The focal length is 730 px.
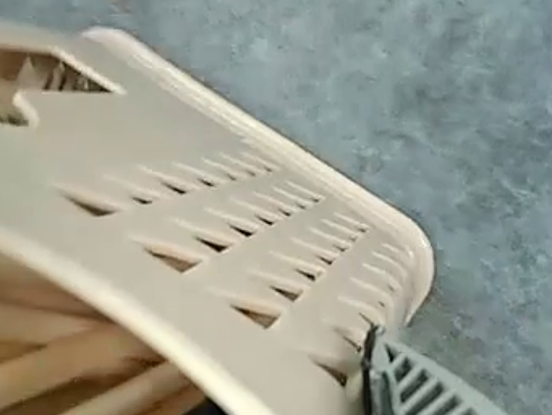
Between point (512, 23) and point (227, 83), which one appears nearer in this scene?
point (512, 23)

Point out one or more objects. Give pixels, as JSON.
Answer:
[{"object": "tan slatted plastic basket", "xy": [214, 234]}]

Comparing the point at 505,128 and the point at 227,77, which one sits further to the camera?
the point at 227,77

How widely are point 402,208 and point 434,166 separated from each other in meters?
0.016

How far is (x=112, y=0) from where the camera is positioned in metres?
0.235

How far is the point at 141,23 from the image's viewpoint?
0.765ft

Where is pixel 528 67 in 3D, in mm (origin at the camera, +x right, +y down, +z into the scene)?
(69, -39, 198)

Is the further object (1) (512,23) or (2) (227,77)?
(2) (227,77)

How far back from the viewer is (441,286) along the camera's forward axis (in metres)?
0.215

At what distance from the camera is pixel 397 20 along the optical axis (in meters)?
0.208

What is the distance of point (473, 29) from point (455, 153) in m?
0.034

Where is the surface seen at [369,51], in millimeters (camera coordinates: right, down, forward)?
(27, -45, 211)

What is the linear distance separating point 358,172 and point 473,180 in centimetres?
3.4

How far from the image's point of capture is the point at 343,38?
0.700ft

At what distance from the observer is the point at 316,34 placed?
0.709 ft

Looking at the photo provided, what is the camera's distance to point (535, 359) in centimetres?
20.9

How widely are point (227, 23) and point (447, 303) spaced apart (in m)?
0.107

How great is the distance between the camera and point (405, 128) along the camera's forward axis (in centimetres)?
21.1
